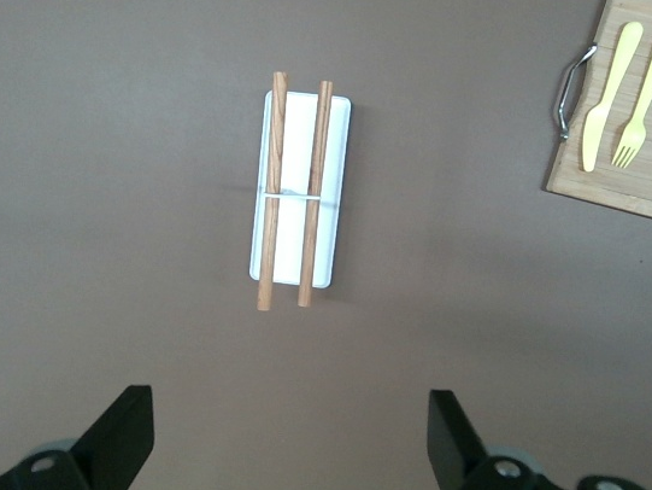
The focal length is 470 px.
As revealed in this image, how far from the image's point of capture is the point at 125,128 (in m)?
0.593

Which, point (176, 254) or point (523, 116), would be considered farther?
point (176, 254)

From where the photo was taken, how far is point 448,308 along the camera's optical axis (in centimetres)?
61.3

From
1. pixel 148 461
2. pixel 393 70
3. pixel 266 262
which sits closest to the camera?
pixel 266 262

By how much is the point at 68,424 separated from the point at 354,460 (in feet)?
1.341

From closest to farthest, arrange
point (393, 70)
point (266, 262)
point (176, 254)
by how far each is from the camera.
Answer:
point (266, 262), point (393, 70), point (176, 254)

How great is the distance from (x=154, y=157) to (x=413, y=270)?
0.365m

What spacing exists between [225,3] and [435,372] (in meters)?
0.542

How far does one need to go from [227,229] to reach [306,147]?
0.151 m

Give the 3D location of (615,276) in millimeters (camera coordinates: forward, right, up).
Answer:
(599, 371, -41)

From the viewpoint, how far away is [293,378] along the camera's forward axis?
635 mm

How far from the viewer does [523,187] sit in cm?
58.7

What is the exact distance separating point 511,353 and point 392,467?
0.227 metres

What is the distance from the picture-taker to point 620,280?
0.599 m

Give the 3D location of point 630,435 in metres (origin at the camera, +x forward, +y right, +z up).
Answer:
(0.628, 0.408, -0.254)

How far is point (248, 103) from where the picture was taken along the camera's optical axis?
0.583m

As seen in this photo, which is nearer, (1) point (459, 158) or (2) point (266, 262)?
(2) point (266, 262)

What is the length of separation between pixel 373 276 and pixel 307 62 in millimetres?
282

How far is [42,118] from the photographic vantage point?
595 millimetres

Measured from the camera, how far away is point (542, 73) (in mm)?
566

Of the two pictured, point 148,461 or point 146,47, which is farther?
point 148,461

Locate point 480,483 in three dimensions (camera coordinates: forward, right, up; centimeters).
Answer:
(10.6, 3.5, -5.4)

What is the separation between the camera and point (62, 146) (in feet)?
1.966
